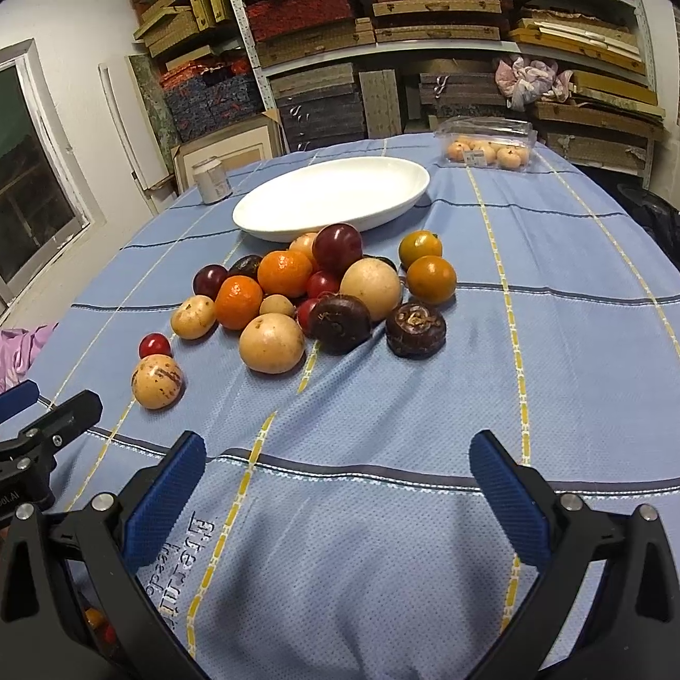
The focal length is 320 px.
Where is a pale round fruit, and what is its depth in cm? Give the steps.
Location: (273, 341)
Endpoints: (239, 339), (304, 347)
Size in pixels = sqrt((304 - 239)^2 + (347 - 339)^2) = 65 px
Physical size: about 4.6 cm
Distance = focal length * physical size / size in pixels = 320 * 4.6 / 65 = 22.6 cm
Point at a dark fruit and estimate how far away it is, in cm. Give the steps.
Location: (340, 319)
Endpoints: (311, 330), (370, 316)
Size in pixels = sqrt((370 - 311)^2 + (330 - 316)^2) = 61 px
Physical size: about 4.1 cm
Distance = focal length * physical size / size in pixels = 320 * 4.1 / 61 = 21.5 cm
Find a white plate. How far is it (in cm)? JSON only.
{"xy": [363, 192], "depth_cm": 41.6}
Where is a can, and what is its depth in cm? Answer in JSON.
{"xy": [209, 173], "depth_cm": 52.7}
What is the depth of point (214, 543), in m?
0.148
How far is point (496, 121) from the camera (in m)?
0.413
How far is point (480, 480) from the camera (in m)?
0.096
